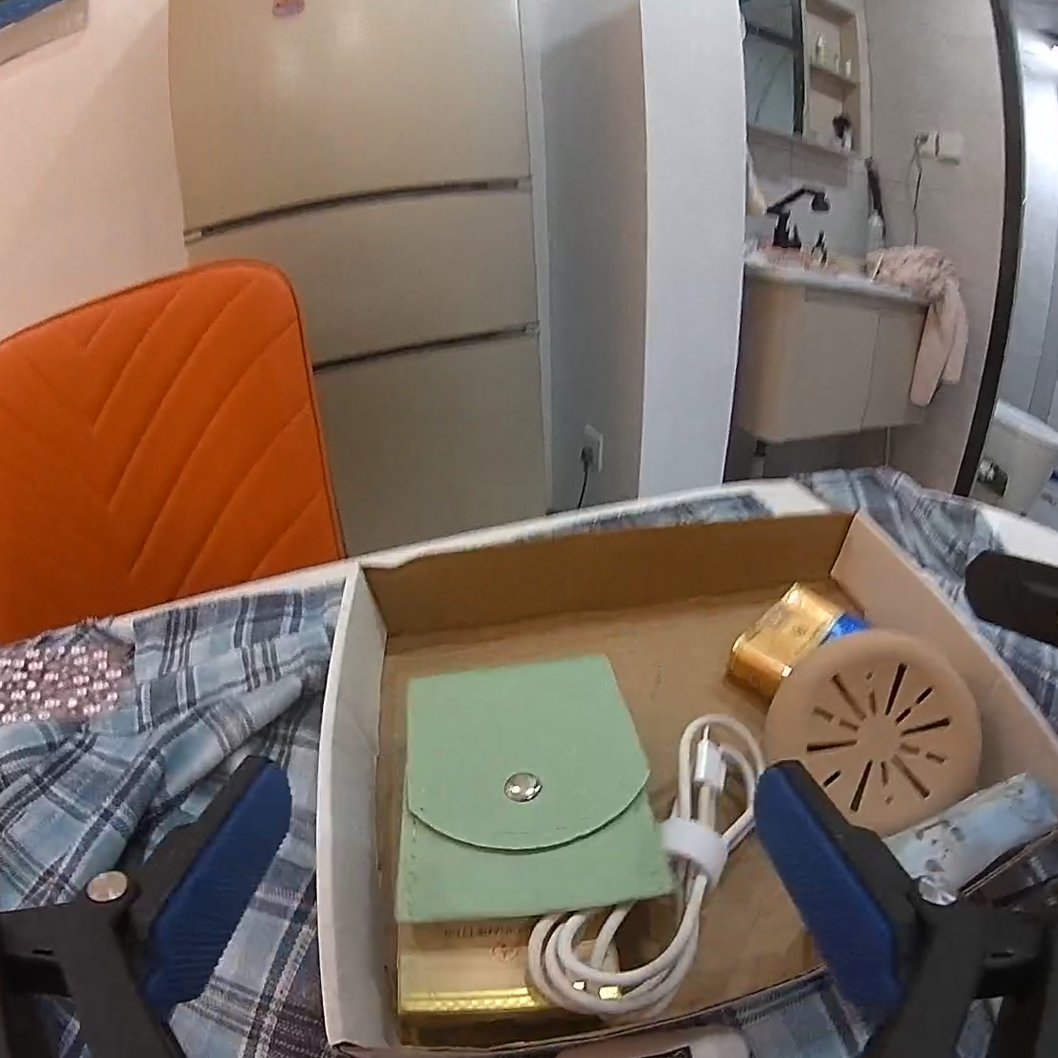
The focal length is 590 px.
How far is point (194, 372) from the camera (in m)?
0.318
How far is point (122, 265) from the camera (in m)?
0.916
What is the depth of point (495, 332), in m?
0.853
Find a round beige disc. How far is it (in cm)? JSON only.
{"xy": [874, 711], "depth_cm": 17.3}
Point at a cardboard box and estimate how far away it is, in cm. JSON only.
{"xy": [655, 599], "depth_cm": 26.5}
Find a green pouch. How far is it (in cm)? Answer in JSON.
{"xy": [485, 845], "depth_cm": 14.6}
